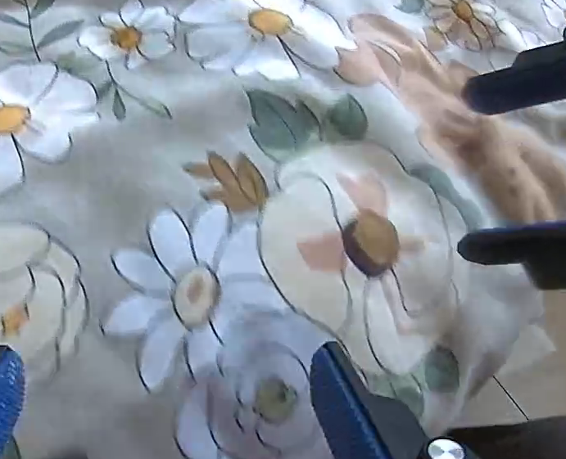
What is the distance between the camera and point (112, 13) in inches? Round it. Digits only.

9

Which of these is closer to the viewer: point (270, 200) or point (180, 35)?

point (270, 200)

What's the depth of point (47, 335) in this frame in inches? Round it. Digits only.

6

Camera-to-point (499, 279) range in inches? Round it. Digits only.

8

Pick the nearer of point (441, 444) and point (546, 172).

point (441, 444)

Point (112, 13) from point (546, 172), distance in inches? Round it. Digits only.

10

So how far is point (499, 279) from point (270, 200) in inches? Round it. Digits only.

4

